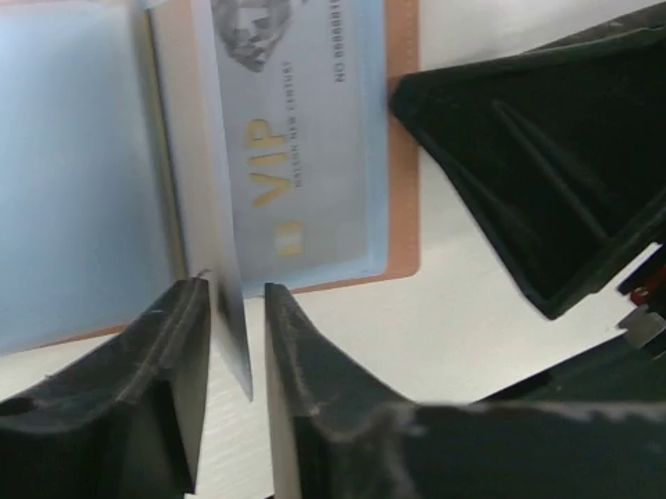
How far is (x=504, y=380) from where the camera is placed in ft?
0.869

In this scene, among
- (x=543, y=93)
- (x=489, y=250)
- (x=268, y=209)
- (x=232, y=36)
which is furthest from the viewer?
(x=489, y=250)

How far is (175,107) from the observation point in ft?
0.521

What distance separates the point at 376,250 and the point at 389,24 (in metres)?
0.077

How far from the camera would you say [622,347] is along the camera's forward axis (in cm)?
28.4

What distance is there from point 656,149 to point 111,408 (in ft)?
0.402

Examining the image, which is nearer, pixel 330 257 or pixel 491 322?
pixel 330 257

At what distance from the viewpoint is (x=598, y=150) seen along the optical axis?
0.145 metres

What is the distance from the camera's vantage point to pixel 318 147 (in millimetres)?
198

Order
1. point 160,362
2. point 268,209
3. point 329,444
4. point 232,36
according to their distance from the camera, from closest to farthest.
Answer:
point 329,444 → point 160,362 → point 232,36 → point 268,209

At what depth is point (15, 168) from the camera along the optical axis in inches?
6.46

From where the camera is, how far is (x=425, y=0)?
0.197 meters

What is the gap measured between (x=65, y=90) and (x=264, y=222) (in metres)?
0.074

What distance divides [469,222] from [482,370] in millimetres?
66

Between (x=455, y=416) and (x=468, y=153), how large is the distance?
0.144 metres

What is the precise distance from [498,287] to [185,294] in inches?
6.04

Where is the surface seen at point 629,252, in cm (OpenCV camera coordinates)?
(6.4, 0.1, 14.1)

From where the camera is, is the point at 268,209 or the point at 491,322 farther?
the point at 491,322

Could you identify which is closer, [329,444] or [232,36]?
[329,444]

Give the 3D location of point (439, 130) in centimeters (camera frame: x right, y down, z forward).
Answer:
(3.0, -3.4, 17.5)

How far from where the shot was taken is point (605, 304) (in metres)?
0.272

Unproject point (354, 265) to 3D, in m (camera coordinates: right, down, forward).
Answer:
(0.007, 0.005, 0.217)

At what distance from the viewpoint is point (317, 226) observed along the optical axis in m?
0.207
